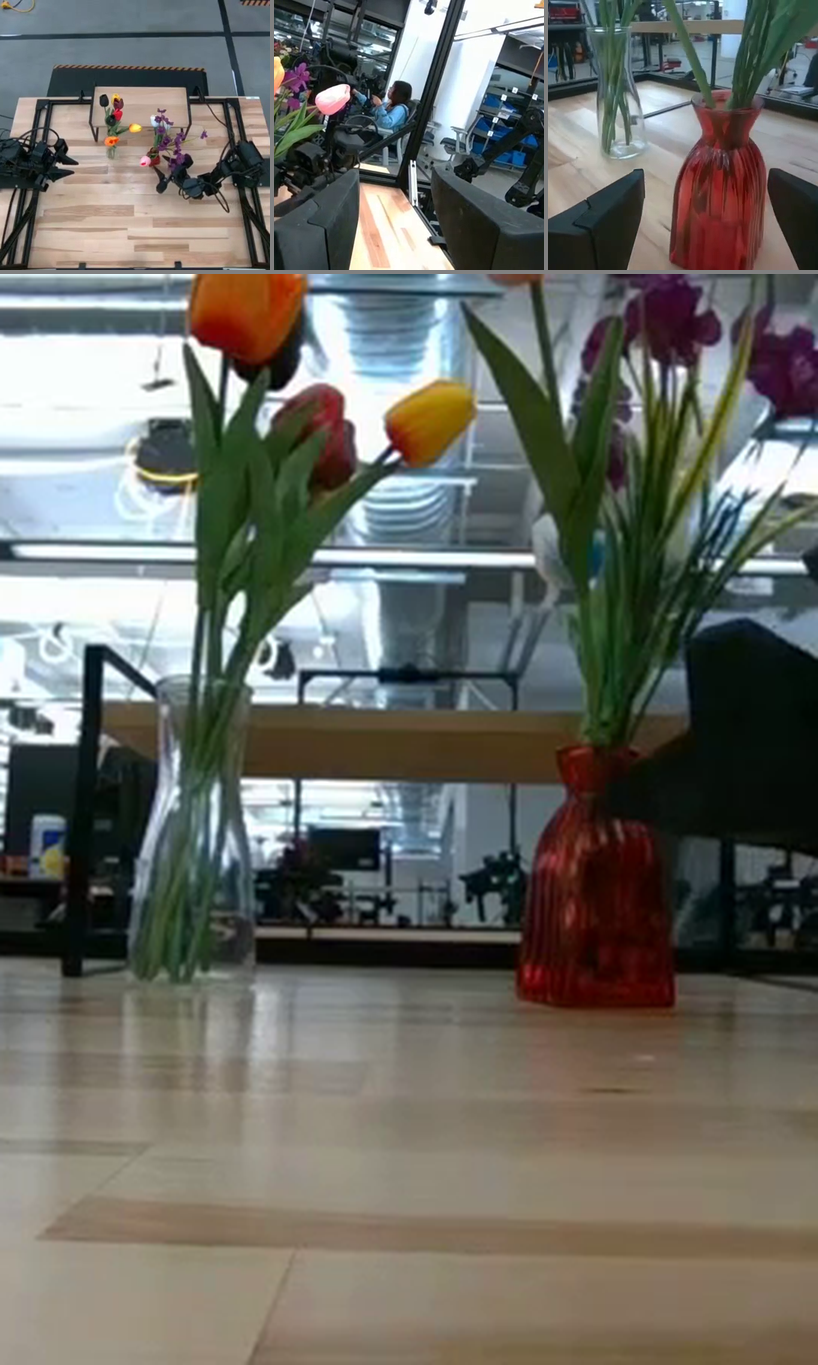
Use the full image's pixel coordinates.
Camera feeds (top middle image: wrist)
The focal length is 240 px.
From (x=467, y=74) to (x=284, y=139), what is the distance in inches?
177.80

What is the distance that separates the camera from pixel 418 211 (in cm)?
72.2

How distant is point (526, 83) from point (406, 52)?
97.35 inches

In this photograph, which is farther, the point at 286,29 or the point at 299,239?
the point at 286,29

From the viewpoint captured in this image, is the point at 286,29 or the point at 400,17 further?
the point at 400,17

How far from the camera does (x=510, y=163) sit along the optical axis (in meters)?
5.534

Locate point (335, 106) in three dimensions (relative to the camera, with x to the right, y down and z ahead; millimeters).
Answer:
(-99, -39, 316)

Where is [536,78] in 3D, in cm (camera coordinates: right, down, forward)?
(250.6, -111.5, 520.9)

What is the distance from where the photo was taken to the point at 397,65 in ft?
15.138

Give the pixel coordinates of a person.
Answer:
[389, 109]

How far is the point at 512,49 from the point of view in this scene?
197.23 inches

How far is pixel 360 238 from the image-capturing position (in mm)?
508

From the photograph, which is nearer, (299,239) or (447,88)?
(299,239)

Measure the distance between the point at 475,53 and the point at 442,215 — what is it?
478.3 cm

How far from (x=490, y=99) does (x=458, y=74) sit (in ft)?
2.989

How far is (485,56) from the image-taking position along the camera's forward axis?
4.503 m

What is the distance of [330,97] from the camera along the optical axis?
307mm

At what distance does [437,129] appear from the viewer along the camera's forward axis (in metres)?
4.641
